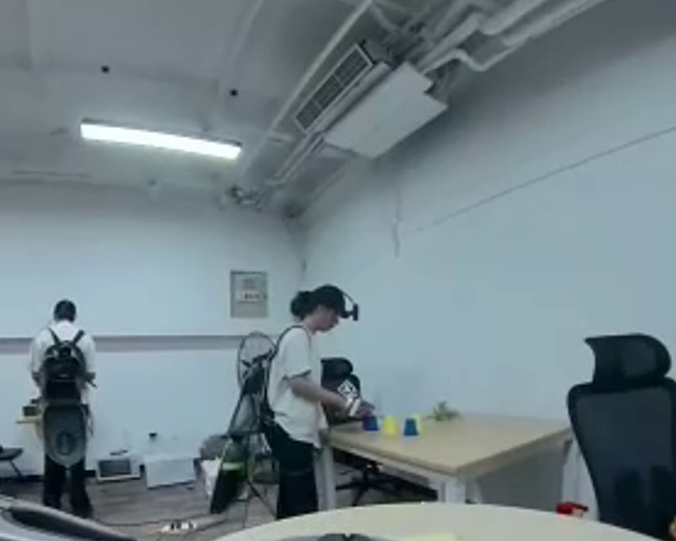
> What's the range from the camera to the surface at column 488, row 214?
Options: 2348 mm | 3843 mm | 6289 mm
2348 mm
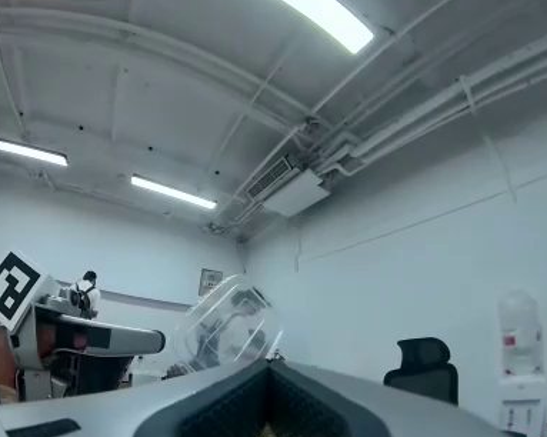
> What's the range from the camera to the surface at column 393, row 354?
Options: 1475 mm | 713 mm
1475 mm
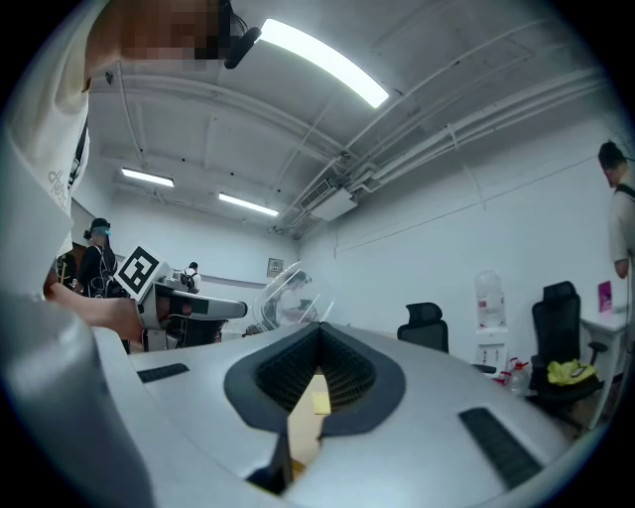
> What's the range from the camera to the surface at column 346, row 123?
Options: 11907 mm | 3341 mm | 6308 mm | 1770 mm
1770 mm
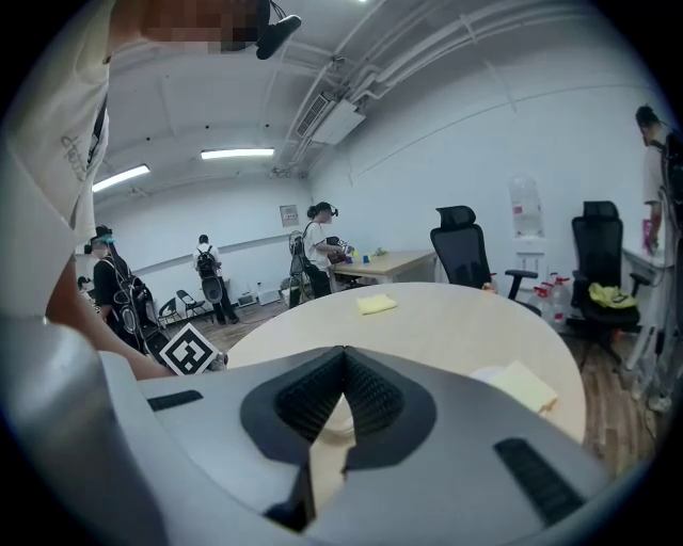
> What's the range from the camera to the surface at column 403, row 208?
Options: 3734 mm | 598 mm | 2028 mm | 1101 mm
2028 mm
